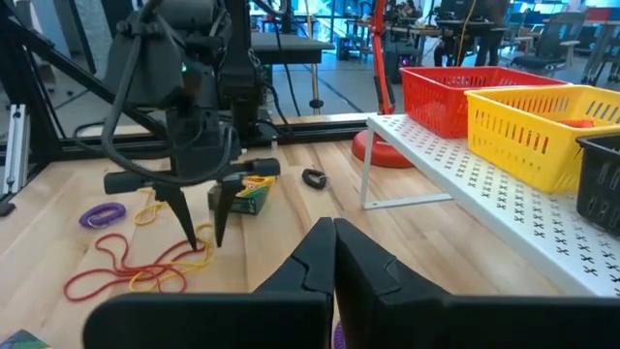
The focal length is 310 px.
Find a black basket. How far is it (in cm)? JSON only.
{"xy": [599, 182], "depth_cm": 19.2}
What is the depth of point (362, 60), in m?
5.260
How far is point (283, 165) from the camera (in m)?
0.584
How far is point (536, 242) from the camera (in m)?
0.189
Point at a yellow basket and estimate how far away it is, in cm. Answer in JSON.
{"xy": [517, 137], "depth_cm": 24.9}
